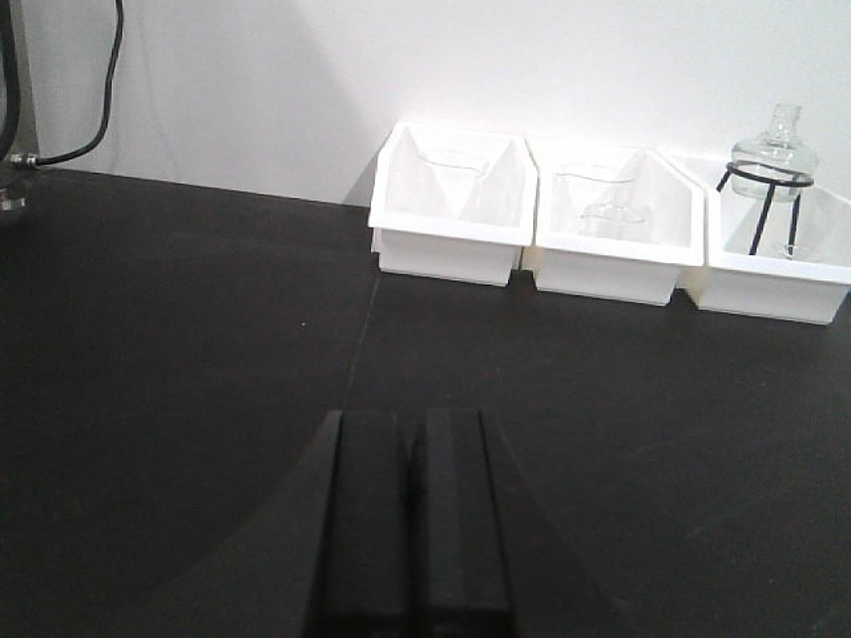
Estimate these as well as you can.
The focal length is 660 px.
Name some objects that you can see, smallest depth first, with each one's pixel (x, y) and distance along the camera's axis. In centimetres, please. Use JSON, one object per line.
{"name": "white plastic bin", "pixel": [641, 257], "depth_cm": 61.4}
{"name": "white plastic bin", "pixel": [811, 285], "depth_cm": 62.7}
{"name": "black metal tripod stand", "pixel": [799, 180], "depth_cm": 63.5}
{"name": "clear glass bottle", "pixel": [778, 152], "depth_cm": 64.1}
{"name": "white plastic bin", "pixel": [447, 204], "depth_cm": 80.2}

